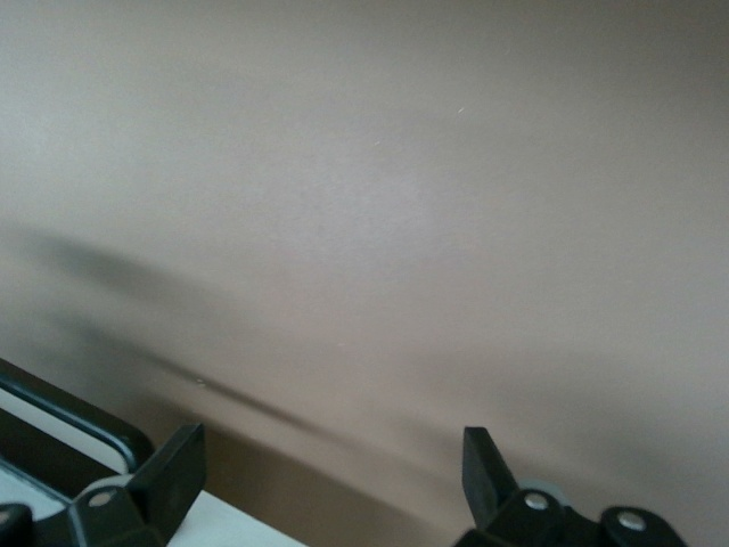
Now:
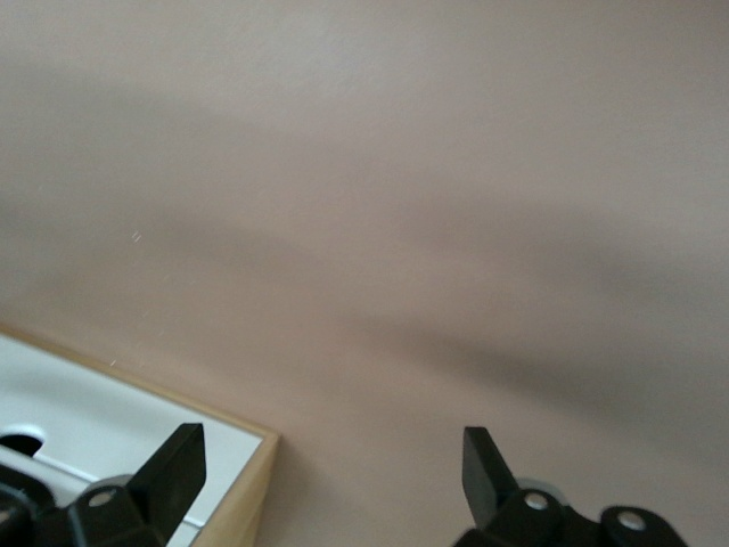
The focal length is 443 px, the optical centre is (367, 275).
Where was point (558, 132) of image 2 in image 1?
[671, 297]
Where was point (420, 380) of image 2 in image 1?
out of view
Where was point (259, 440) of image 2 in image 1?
out of view
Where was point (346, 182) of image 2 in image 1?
[436, 340]
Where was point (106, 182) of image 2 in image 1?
[181, 327]
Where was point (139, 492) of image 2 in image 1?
on the gripper
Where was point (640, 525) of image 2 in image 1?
on the gripper
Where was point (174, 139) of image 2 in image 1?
[258, 288]
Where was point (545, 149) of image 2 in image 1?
[657, 314]
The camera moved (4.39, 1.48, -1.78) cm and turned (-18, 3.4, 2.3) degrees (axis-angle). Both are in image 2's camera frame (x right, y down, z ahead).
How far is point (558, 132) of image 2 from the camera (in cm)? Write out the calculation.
In image 1: (671, 297)
Lens distortion: small
With the camera's turn undone = (671, 297) rotated by (18, -3.4, -2.3) degrees = (642, 145)
Shift in x = 642 - 558 = 84 px
Pixels from centre = 642 - 367 = 275 px
Depth = (focal length * move right - pixels from centre * move ahead) / shift = (443 * 4.39 - 275 * (-1.78)) / 84 = (1944.77 - (-489.5)) / 84 = 2434.27 / 84 = 29.0 cm
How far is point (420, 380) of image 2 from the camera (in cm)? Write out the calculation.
In image 1: out of view, so can't triangulate
Depth ≈ 35.9 cm
